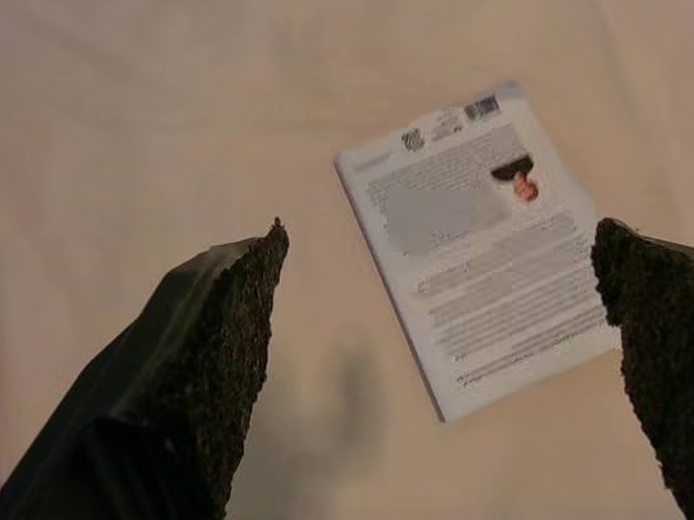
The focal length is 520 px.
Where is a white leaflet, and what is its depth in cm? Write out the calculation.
Position in the image: (481, 243)
Edge pixels: (433, 113), (544, 378)
Size in the image = √((544 - 433)² + (378 - 113)²) = 287 px
Physical size ≈ 19.6 cm
Depth = focal length · physical size / size in the image = 520 · 19.6 / 287 = 35.5 cm
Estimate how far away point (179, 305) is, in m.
0.072
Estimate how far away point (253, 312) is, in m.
0.090
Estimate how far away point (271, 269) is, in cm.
10.5
